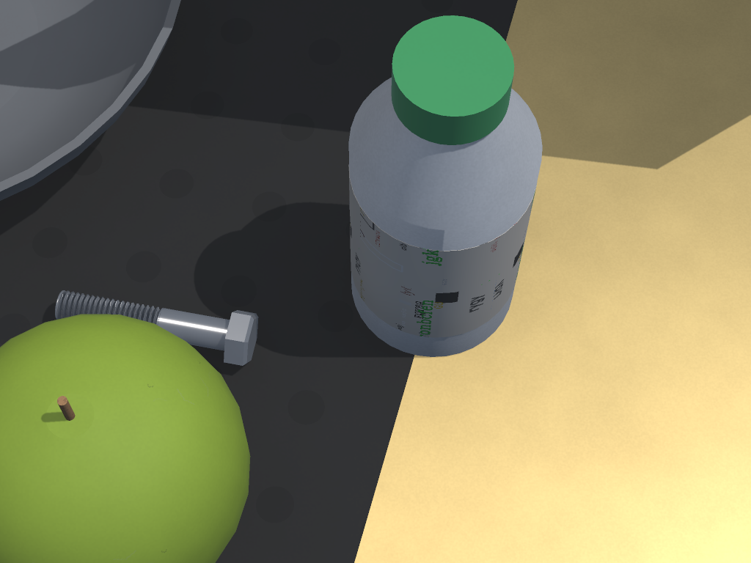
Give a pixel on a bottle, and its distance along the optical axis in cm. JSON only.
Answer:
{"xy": [441, 190], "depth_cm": 36.5}

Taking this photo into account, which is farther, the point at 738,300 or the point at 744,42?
the point at 744,42

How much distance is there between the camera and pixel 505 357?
44.7cm

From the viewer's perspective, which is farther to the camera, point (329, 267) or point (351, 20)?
point (351, 20)

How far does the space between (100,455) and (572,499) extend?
14.9 cm

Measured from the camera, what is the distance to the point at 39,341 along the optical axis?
0.371m

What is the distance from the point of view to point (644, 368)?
44.6 cm

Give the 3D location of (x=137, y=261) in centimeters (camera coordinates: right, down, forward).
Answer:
(-7.7, -0.7, 46.1)

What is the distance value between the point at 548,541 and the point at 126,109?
0.203 m

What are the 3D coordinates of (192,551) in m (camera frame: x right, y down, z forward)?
(-0.047, 0.069, 0.367)

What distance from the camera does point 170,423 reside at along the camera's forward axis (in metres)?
0.361

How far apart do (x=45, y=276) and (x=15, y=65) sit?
0.081 m

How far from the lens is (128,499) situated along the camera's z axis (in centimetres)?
35.2

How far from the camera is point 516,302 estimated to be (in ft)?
1.495

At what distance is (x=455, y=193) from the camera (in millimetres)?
366

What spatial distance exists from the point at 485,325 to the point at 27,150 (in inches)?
6.30

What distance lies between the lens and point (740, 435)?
17.18 inches

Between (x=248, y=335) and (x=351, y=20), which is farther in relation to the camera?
(x=351, y=20)
